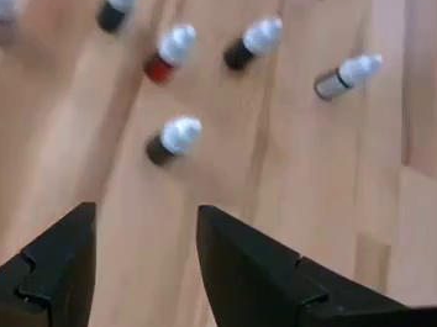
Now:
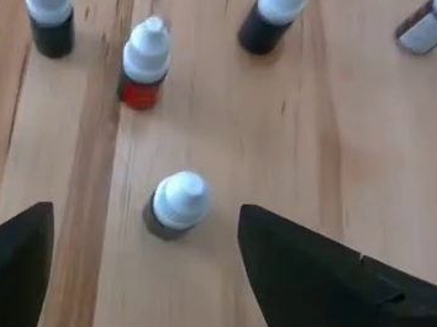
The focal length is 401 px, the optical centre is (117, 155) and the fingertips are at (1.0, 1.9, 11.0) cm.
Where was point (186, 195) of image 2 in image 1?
[189, 130]
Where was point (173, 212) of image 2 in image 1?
[178, 139]
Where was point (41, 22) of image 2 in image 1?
[114, 8]
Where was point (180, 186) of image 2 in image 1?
[188, 123]
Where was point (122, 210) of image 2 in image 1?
[131, 143]
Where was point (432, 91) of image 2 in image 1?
[327, 123]
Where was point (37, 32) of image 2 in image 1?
[106, 12]
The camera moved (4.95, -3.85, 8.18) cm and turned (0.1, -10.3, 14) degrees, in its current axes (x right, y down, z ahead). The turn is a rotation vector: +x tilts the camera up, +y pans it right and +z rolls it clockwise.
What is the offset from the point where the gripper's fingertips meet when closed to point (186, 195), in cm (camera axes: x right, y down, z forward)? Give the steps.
Same point in image 1: (189, 130)
Lens distortion: small
Without the rotation = (189, 130) rotated by (-0.1, 10.3, -14) degrees = (257, 103)
Parallax in y = 103 - 195 = -92 px
Pixels from centre = 103 - 155 = -52 px
Depth = (focal length × move down - pixels from centre × move ahead) / parallax = (401 × (-3.85) - (-52) × 8.18) / (-92) = (-1543.85 - (-425.36)) / (-92) = -1118.49 / (-92) = 12.2 cm
Right of the camera = (x - centre x) × depth / focal length = (186 - 117) × 12.2 / 401 = 2.1 cm
Down from the camera = (y - centre y) × depth / focal length = (195 - 155) × 12.2 / 401 = 1.2 cm
Offset = (right, down, depth) - fingertips = (2.1, 1.2, 12.2) - (1.0, 1.9, 11.0) = (1.1, -0.7, 1.2) cm
Is that point where the fingertips would close? maybe
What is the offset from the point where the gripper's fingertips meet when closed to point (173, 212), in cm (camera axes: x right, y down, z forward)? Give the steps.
Same point in image 1: (178, 139)
Lens distortion: small
Without the rotation = (178, 139) rotated by (-0.1, 10.3, -14) degrees = (248, 115)
Parallax in y = 115 - 212 = -97 px
Pixels from centre = 115 - 155 = -40 px
Depth = (focal length × move down - pixels from centre × move ahead) / parallax = (401 × (-3.85) - (-40) × 8.18) / (-97) = (-1543.85 - (-327.2)) / (-97) = -1216.65 / (-97) = 12.5 cm
Right of the camera = (x - centre x) × depth / focal length = (173 - 117) × 12.5 / 401 = 1.7 cm
Down from the camera = (y - centre y) × depth / focal length = (212 - 155) × 12.5 / 401 = 1.8 cm
Offset = (right, down, depth) - fingertips = (1.7, 1.8, 12.5) - (1.0, 1.9, 11.0) = (0.7, -0.1, 1.5) cm
Is that point where the fingertips would close? maybe
